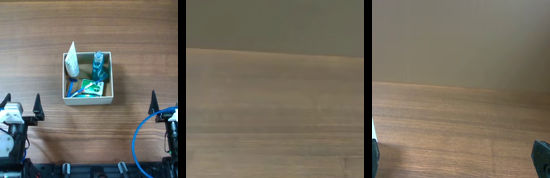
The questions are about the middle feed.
1. Please tell me the depth of the spot at <260, 166> as seen from the camera. Roughly is fine.
36 cm
2. What's the depth to the spot at <206, 62>? Roughly is fine.
58 cm
3. Depth ordering question: the spot at <227, 166> in front of the spot at <233, 44> relative to the camera?
yep
4. I need the actual distance from the spot at <361, 92> to the spot at <227, 166>, not the on-screen one. Roughly is fine.
25 cm
5. Need to know how much deeper the spot at <344, 28> is than the spot at <361, 92>. Roughly is fine.
9 cm
6. What distance separates the spot at <206, 62> from the spot at <344, 28>? Roughly is fine.
24 cm
